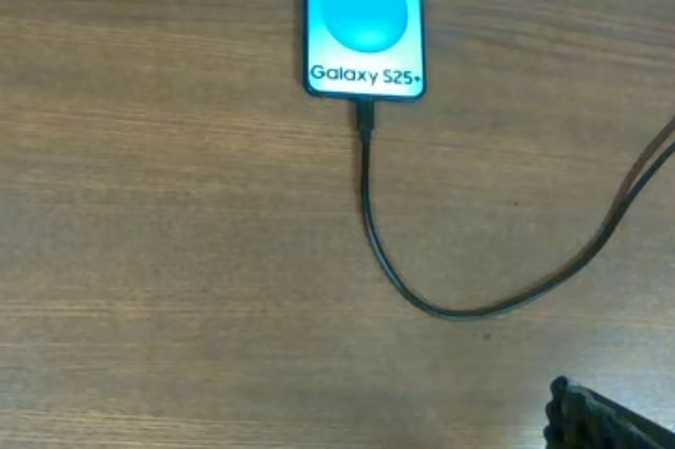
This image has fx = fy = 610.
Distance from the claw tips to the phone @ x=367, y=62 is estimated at 30.6 cm.
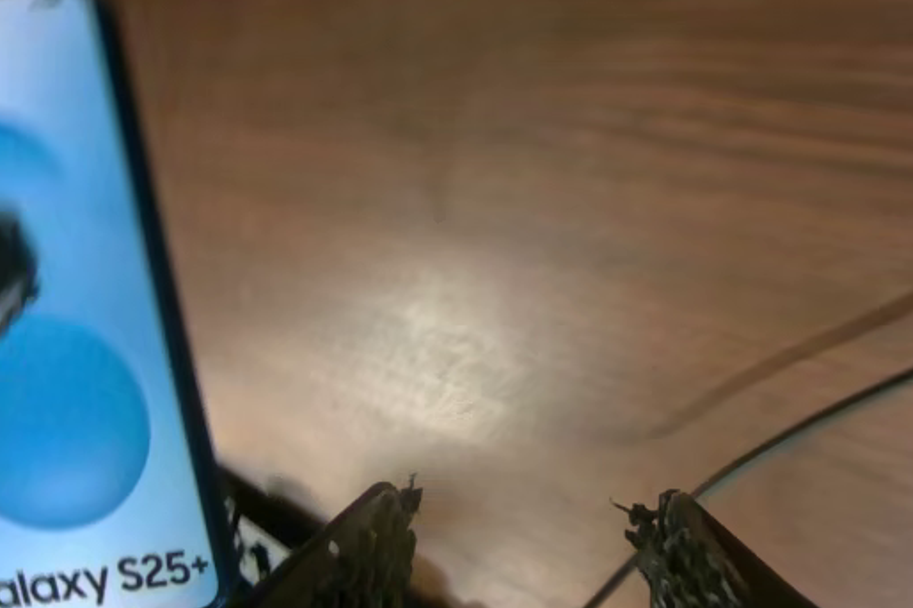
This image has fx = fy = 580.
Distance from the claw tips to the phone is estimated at 12.9 cm.
